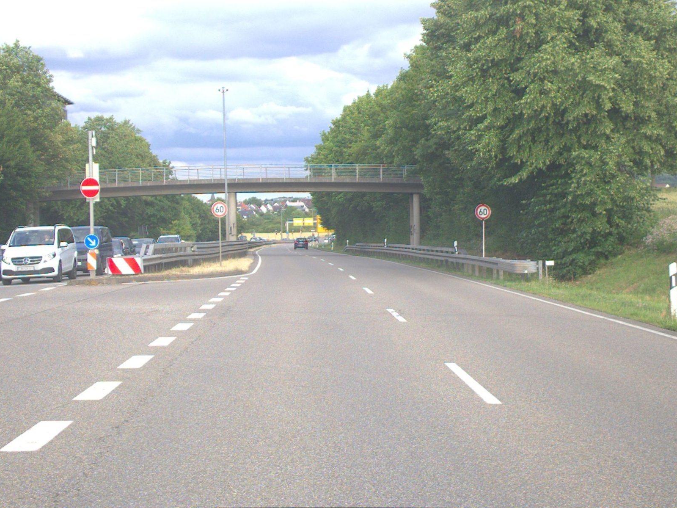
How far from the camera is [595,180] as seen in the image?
45851 mm

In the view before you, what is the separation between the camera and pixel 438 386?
14399 mm

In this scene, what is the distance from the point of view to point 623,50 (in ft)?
159

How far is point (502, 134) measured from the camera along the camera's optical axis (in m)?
47.1

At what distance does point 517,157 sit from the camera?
163 ft

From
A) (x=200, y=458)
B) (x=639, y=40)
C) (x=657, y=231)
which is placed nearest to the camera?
(x=200, y=458)

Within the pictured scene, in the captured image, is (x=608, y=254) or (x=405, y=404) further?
(x=608, y=254)

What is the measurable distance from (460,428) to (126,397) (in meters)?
3.51

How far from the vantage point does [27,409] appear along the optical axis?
40.8ft

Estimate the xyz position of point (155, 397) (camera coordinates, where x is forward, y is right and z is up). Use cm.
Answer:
(1340, -169, -132)

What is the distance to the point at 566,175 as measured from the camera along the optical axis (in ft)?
159

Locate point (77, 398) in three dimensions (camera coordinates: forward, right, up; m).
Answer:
(13.17, -2.38, -1.31)

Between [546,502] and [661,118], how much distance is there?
40541 mm

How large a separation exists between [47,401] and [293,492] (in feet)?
16.6

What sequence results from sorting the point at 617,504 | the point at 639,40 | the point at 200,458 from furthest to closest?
1. the point at 639,40
2. the point at 200,458
3. the point at 617,504

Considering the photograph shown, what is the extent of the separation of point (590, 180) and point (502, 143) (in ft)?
10.0

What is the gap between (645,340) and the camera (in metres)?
20.7

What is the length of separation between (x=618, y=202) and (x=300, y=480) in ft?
126

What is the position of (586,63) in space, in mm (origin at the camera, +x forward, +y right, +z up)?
(45364, 7750, 5898)

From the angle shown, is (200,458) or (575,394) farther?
(575,394)

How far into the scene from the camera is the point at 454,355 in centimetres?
1810

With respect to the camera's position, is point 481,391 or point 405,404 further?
point 481,391

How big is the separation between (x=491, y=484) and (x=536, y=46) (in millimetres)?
39503
